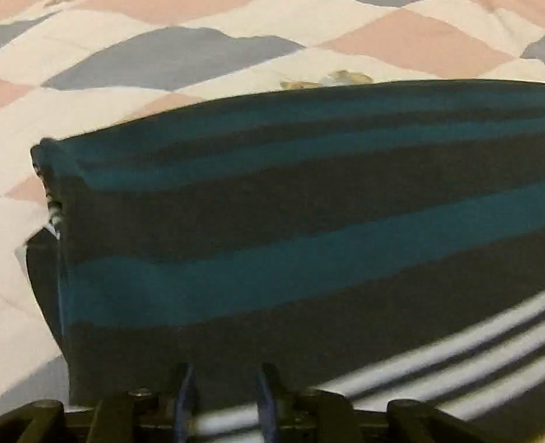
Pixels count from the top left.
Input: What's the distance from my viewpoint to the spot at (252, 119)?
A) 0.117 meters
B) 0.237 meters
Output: B
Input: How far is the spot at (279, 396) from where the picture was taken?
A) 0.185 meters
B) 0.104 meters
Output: B
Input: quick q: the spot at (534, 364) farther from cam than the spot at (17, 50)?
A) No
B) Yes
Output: A
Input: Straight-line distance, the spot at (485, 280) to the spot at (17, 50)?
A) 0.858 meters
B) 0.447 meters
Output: B
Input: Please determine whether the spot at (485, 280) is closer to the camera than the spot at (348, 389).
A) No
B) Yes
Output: A
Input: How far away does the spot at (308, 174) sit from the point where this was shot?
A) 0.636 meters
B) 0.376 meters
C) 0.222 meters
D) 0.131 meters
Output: C
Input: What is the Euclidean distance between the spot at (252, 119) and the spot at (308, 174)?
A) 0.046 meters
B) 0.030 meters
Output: A
